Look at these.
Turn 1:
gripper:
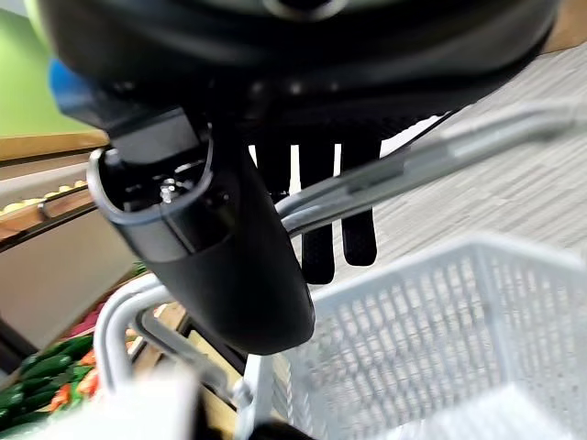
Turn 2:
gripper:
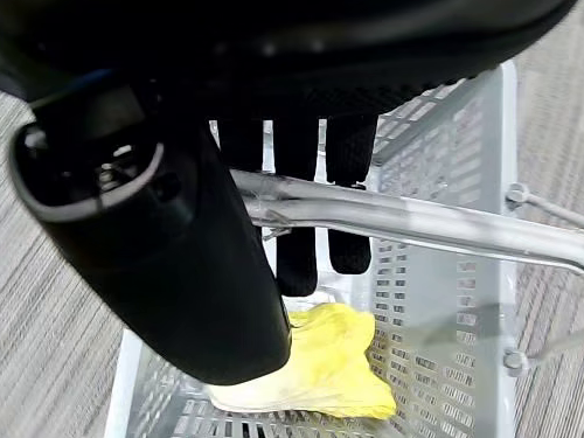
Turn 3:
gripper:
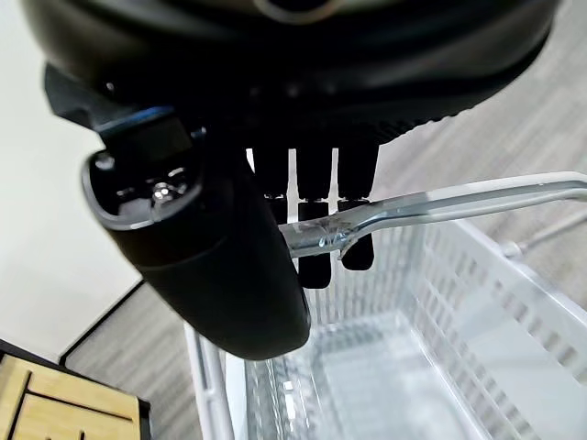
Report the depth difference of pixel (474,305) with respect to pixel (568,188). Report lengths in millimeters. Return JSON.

{"result_mm": 130}

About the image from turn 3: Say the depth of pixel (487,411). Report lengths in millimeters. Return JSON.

{"result_mm": 279}

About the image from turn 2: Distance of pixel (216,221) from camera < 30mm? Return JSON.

{"result": false}

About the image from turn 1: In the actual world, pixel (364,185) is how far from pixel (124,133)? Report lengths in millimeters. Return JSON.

{"result_mm": 69}

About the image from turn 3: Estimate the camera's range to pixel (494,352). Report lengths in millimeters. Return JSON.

{"result_mm": 263}

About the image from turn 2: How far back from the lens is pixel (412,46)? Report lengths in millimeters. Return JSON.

{"result_mm": 54}

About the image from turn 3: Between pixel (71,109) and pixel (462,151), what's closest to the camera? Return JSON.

{"result": "pixel (71,109)"}

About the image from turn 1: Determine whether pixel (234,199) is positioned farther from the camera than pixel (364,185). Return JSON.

{"result": false}

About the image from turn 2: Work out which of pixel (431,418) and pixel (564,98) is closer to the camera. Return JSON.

{"result": "pixel (431,418)"}

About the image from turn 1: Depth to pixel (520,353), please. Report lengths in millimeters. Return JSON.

{"result_mm": 280}

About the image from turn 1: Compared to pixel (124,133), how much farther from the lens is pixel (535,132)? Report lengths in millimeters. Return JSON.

{"result_mm": 47}

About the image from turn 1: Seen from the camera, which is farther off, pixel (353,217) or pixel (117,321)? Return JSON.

{"result": "pixel (353,217)"}

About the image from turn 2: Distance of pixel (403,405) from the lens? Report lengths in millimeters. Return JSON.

{"result_mm": 361}

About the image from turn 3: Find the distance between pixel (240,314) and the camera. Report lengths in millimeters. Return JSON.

{"result_mm": 68}

